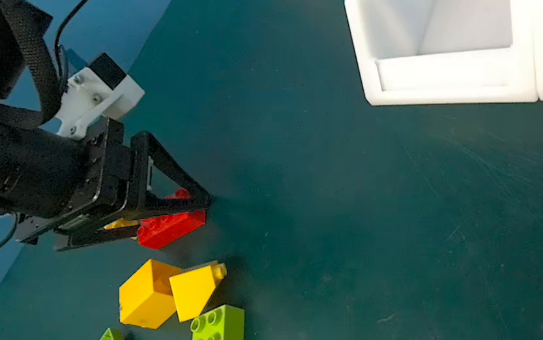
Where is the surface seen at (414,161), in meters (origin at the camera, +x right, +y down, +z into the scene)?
(0.100, -0.006, 0.292)

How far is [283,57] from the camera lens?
46.2 centimetres

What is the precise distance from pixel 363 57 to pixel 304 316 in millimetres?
169

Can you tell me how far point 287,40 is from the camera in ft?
1.543

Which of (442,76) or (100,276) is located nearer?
(442,76)

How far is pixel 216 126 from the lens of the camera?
489mm

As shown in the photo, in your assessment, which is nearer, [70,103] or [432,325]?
[432,325]

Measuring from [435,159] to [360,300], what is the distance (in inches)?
3.97

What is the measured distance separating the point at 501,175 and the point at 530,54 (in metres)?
0.069

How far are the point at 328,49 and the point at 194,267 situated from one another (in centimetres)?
21.3

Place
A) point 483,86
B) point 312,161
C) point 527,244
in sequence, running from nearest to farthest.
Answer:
point 527,244
point 483,86
point 312,161

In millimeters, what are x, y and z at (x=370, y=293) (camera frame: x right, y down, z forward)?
(64, 74, 273)

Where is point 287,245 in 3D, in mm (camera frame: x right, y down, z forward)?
(15, 53, 343)

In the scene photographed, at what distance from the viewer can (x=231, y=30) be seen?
56.1 cm

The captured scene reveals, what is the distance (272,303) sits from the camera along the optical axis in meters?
0.328

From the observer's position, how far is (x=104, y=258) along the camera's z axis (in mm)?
519

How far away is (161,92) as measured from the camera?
0.612m

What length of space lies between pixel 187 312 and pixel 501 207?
235mm

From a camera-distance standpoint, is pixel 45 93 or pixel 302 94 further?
pixel 302 94

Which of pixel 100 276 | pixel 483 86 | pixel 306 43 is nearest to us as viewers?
pixel 483 86

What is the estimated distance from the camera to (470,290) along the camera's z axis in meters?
0.226

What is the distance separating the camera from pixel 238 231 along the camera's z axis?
39.1 centimetres

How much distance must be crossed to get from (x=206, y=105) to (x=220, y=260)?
192 mm
